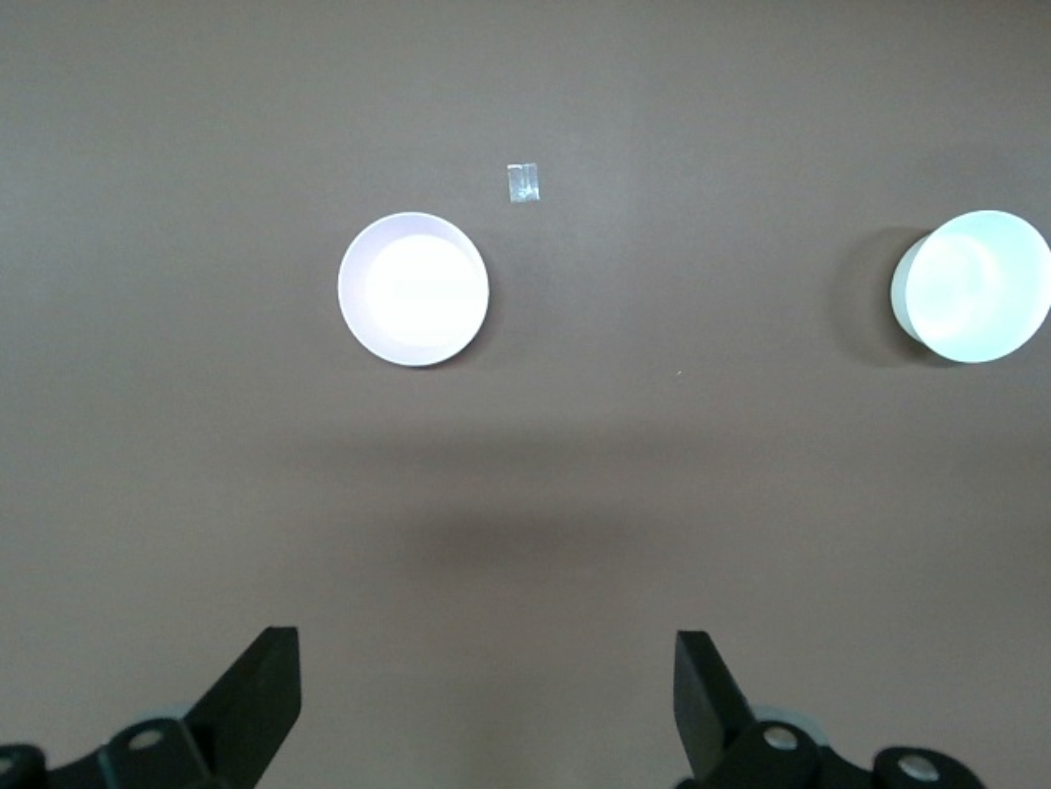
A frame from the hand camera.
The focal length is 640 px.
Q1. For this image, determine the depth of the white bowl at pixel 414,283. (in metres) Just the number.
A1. 0.538

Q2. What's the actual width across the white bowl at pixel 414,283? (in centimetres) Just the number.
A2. 12.2

